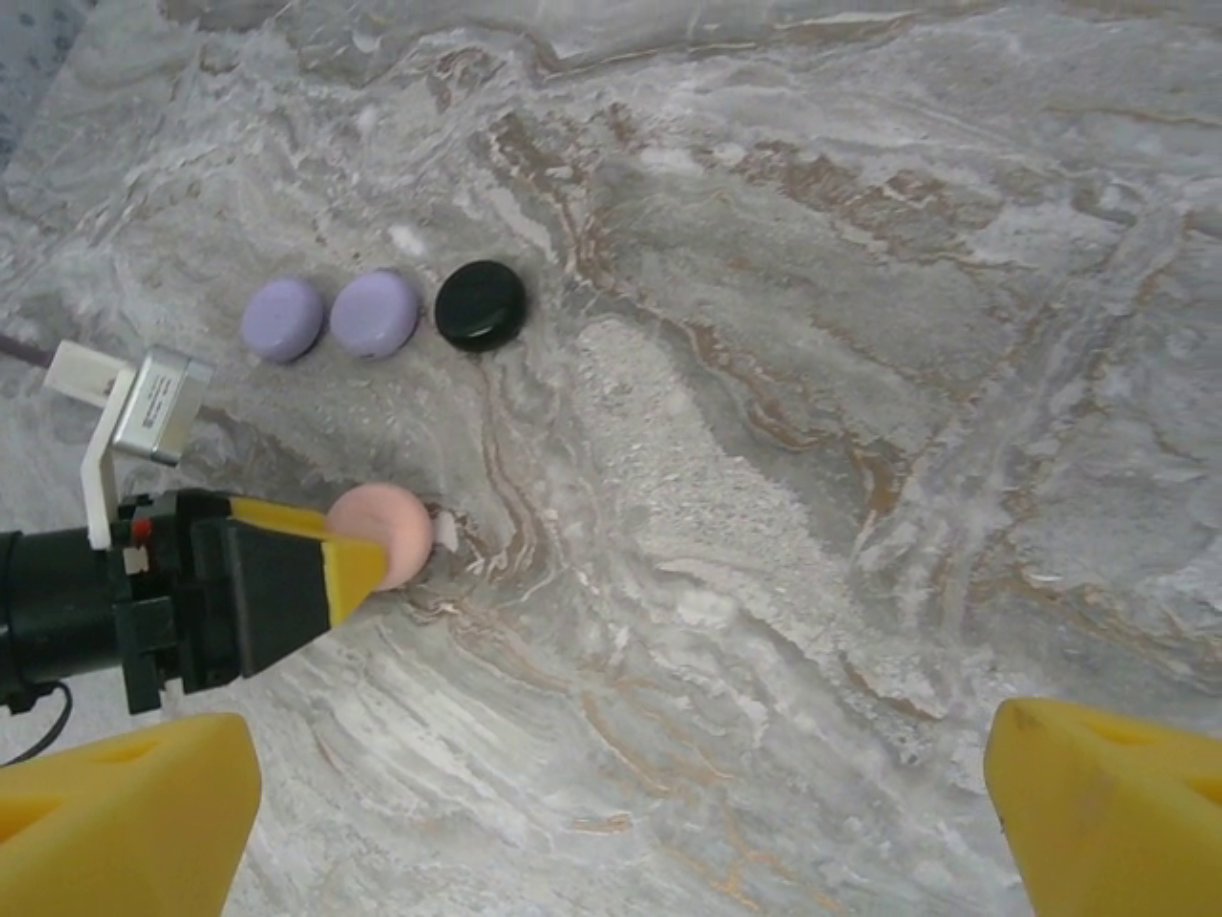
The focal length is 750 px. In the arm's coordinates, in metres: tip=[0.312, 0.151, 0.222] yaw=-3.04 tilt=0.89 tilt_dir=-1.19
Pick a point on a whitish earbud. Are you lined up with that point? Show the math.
Whitish earbud: at (443, 530)
Spot straight below the gripper: (804, 759)
Offset right in the picture ≈ -0.156 m
Offset up in the picture ≈ 0.105 m
Picture right, in the arm's axes = (cos(yaw), sin(yaw)) = (cos(-3.04), sin(-3.04)) = (-0.995, -0.101)
Picture up, in the arm's axes = (-sin(yaw), cos(yaw)) = (0.101, -0.995)
Move = offset right * picture right + offset up * picture up = -0.156 * (-0.995, -0.101) + 0.105 * (0.101, -0.995) = (0.166, -0.089) m
Goal = tip + move = (0.312, 0.151) + (0.166, -0.089) = (0.478, 0.062) m
Length of the move = sqrt(0.166^2 + (-0.089)^2) = 0.188 m
Lined up (within 0.02 m)? 0.188 >= 0.02, so no
